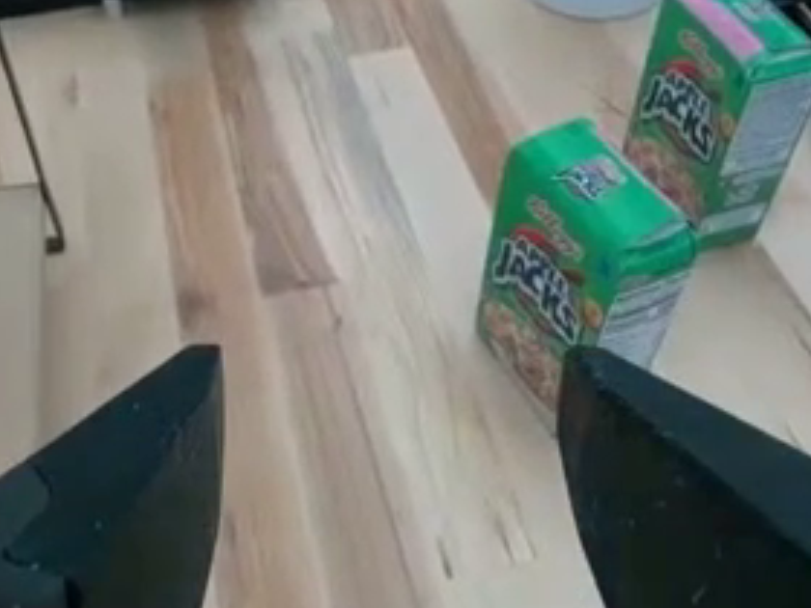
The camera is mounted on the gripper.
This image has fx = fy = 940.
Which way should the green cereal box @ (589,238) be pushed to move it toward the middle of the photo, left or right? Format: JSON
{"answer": "left"}
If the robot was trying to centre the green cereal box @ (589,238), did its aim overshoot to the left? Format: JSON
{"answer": "yes"}
